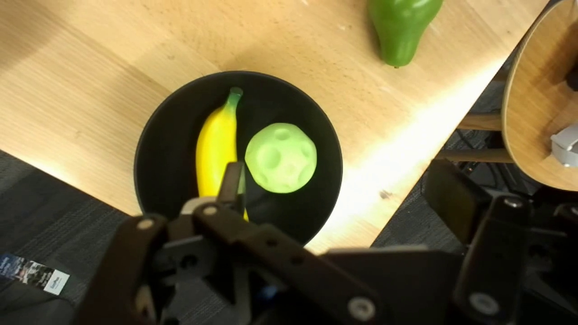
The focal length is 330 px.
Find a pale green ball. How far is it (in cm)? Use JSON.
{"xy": [282, 158], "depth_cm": 28.1}
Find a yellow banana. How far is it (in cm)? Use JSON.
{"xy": [215, 144], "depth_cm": 29.5}
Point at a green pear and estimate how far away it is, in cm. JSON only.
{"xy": [403, 26], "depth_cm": 29.9}
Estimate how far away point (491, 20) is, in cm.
36.7
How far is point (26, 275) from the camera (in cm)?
112.8
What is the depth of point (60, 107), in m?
0.296
